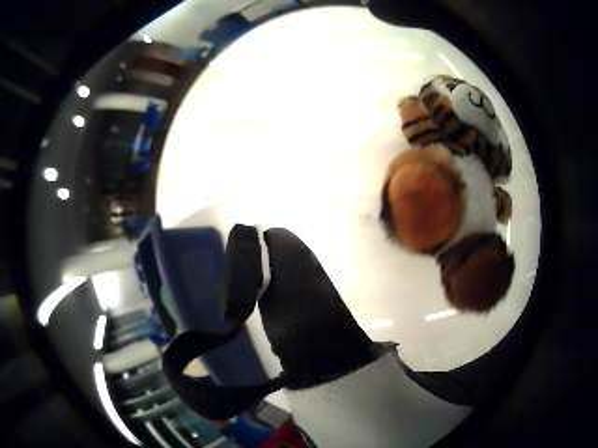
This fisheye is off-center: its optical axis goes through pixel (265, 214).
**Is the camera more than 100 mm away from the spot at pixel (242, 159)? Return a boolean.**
true

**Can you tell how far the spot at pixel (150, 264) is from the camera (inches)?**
~10.3 in

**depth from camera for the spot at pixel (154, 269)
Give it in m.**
~0.265 m

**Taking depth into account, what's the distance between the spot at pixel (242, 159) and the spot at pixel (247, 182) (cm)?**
~3.9 cm

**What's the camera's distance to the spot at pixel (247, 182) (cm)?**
~21.1 cm

